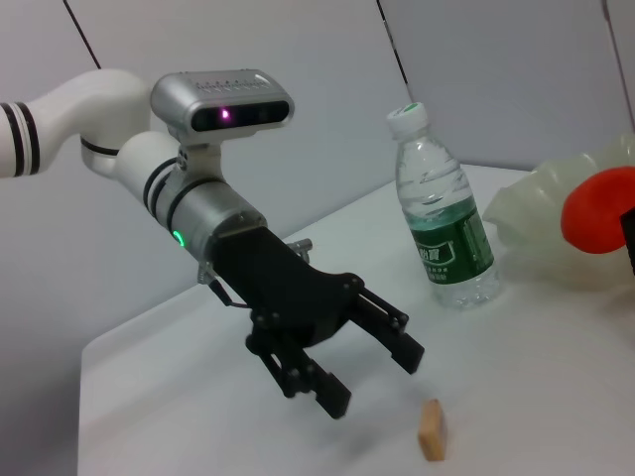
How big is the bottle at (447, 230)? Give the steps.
Physical size ~ 18.1 cm
Edges: (403, 109), (475, 304)
Size in pixels = sqrt((475 - 403)**2 + (304 - 109)**2) = 208 px
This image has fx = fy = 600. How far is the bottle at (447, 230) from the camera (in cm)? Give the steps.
Depth = focal length * physical size / size in pixels = 600 * 18.1 / 208 = 52.2 cm
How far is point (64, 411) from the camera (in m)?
0.868
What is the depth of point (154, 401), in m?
0.605
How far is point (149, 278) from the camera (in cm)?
87.4
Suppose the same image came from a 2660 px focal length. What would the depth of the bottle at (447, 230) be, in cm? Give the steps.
Depth = focal length * physical size / size in pixels = 2660 * 18.1 / 208 = 231.5 cm
